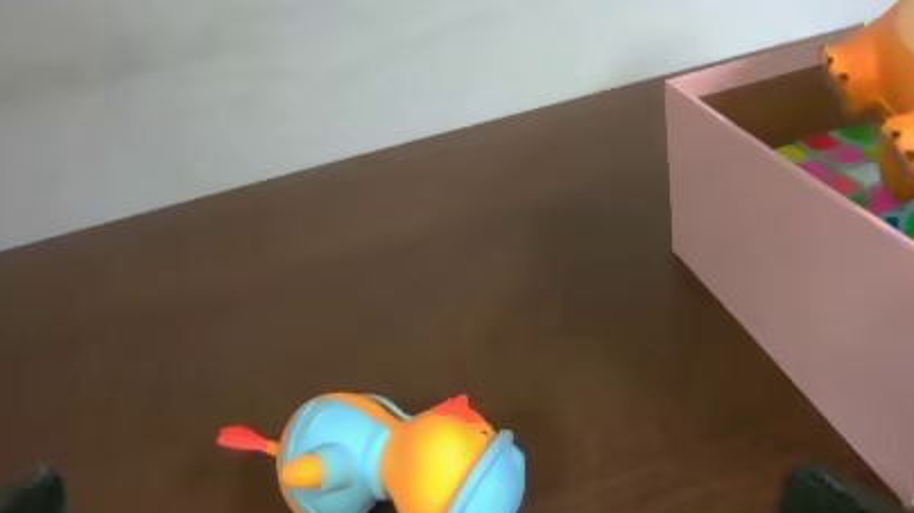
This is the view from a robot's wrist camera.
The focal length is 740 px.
Hauling the blue-orange duck toy over to the colourful puzzle cube at column 833, row 154, which side of the blue-orange duck toy is the trailing side, right or left? Answer: Left
Measuring the colourful puzzle cube at column 833, row 154's sideways offset from the gripper along the camera's left-to-right axis, is it negative or positive? Answer: Positive
